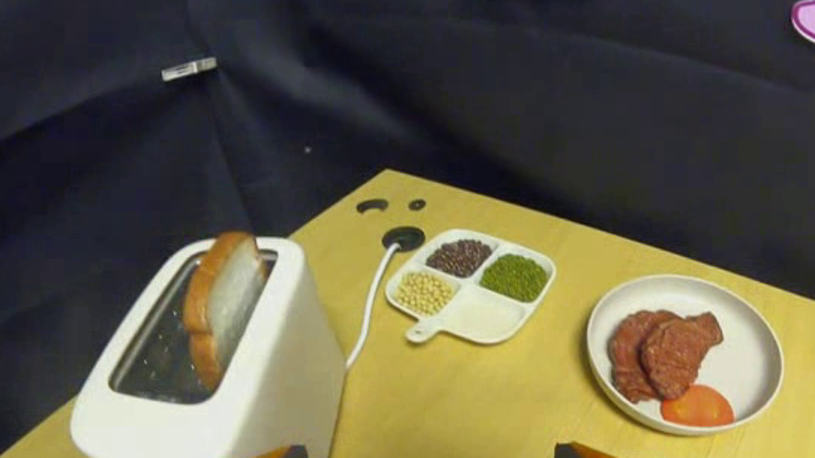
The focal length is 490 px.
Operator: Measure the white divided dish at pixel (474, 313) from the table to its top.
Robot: 0.8 inches
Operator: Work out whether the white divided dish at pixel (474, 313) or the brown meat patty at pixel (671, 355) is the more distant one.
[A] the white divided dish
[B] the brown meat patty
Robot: [A] the white divided dish
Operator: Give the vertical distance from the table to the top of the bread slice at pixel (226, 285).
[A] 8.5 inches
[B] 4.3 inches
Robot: [A] 8.5 inches
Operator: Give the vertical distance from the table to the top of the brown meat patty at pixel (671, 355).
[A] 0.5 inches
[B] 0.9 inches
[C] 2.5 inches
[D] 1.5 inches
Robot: [D] 1.5 inches
